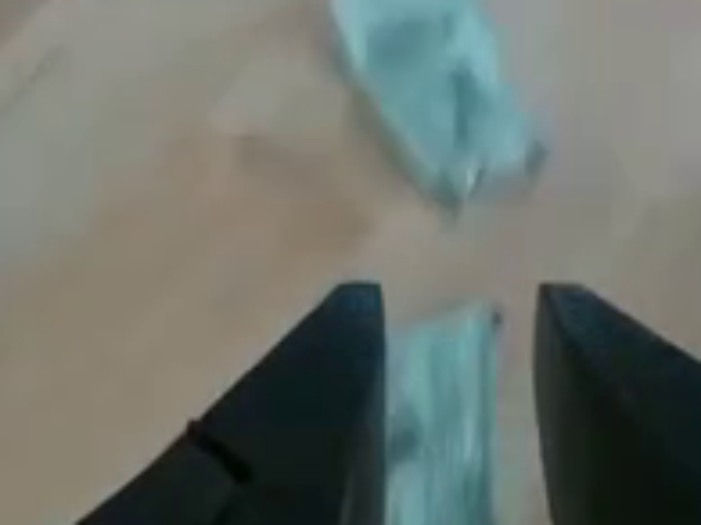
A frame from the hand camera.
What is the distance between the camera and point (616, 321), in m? 0.097 m
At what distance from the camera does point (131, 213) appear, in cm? 22.5 cm
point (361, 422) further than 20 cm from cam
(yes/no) No
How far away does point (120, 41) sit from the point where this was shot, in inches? 9.7 in
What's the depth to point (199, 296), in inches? 8.6 in
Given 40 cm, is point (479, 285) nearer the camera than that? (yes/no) Yes
